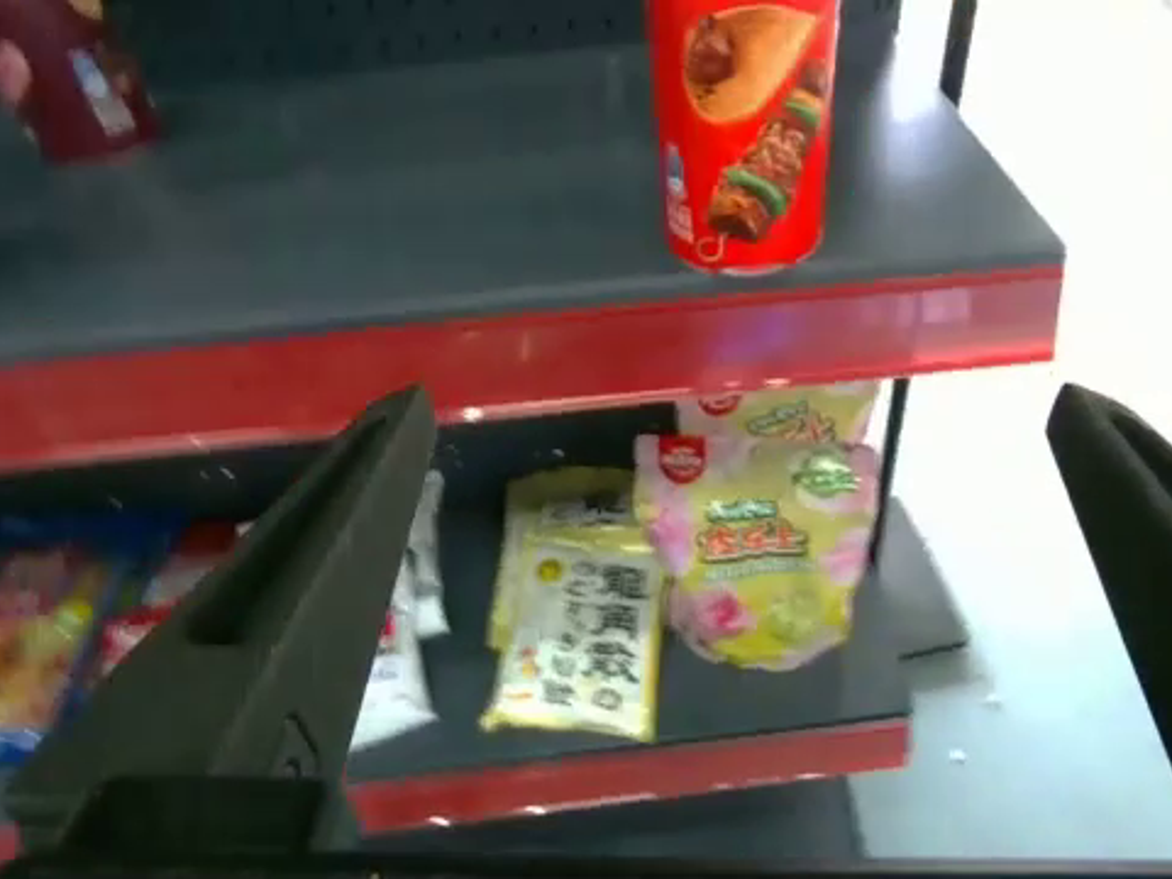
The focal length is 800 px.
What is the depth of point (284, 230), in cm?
37.1
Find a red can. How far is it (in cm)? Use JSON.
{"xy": [741, 52], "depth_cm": 25.4}
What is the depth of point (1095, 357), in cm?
178.6
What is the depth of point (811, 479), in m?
0.566
